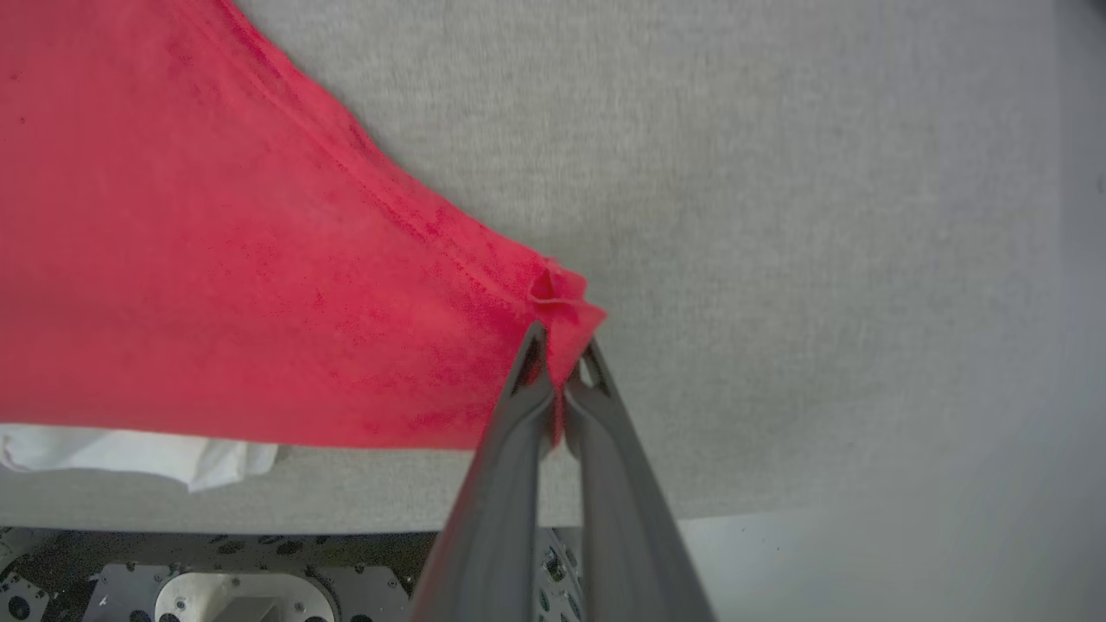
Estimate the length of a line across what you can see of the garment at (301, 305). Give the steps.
True size: about 12.7 cm
Endpoints: (301, 73), (301, 443)
Size in pixels = 443 - 73 = 370 px
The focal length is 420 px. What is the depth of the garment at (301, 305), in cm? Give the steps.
Distance = focal length * true size / size in pixels = 420 * 12.7 / 370 = 14.4 cm
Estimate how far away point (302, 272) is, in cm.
13.8
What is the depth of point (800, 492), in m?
0.17
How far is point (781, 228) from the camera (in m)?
0.15
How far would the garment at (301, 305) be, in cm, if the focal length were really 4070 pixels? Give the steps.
Distance = focal length * true size / size in pixels = 4070 * 12.7 / 370 = 139.7 cm
